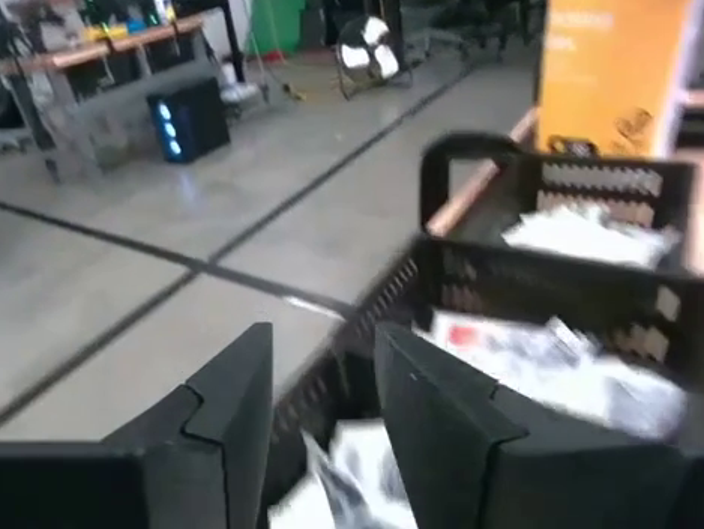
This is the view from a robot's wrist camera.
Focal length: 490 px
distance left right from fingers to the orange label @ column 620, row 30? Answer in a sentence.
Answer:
The left/right displacement of the orange label @ column 620, row 30 relative to the tool tip is 0.247 m to the right.
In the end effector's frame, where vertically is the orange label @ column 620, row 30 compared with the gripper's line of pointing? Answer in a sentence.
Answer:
In the wrist view, the vertical jog that puts the tool tip in line with the orange label @ column 620, row 30 is 0.097 m up.
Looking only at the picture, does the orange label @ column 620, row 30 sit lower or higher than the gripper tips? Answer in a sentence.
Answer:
The orange label @ column 620, row 30 is higher in the picture.
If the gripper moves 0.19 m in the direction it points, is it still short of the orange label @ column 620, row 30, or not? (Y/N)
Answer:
Y.
